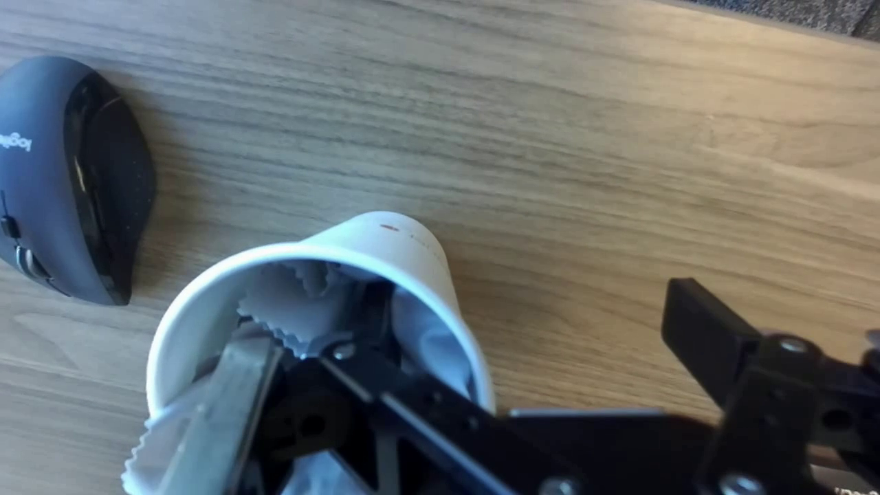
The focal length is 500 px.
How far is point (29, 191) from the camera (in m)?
0.193
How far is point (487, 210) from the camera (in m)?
0.221
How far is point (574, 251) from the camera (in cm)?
22.2
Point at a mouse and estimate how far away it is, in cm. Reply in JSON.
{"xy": [78, 172], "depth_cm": 19.4}
